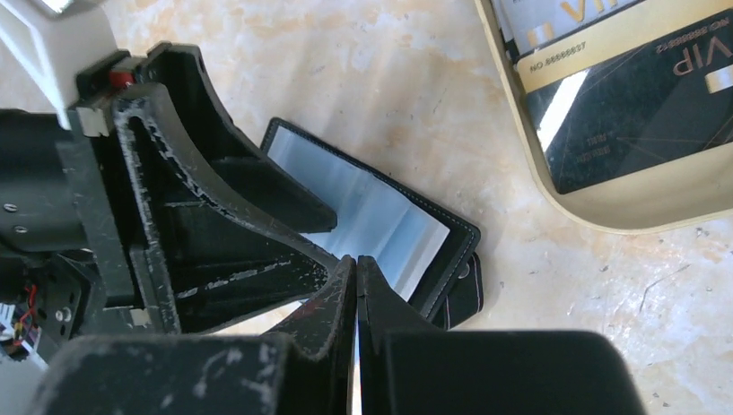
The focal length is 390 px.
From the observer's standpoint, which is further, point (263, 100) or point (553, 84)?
point (263, 100)

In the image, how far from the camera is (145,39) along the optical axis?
1.064 ft

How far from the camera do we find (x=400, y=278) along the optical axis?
8.82 inches

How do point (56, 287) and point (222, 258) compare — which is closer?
point (222, 258)

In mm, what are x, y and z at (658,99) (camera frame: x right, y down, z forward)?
(131, -49, 170)

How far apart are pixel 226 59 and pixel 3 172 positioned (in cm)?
18.5

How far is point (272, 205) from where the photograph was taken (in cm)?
21.7

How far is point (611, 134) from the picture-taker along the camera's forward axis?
180 mm

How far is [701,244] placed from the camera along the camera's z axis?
0.18 m

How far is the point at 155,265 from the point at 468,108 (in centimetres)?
17.3

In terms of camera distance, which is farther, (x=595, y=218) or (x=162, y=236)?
(x=595, y=218)

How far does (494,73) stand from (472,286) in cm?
11.7

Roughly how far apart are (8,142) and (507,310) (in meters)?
0.23

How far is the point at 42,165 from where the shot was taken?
5.35 inches

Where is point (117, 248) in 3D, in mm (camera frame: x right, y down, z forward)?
(-89, 15, 139)

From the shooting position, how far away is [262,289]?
17.1 centimetres

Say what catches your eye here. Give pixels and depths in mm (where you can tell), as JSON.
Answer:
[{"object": "cream tray", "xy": [617, 215]}, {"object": "card holder", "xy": [383, 224], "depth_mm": 232}, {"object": "black VIP card", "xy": [635, 107], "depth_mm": 174}]

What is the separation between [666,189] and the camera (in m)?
0.18
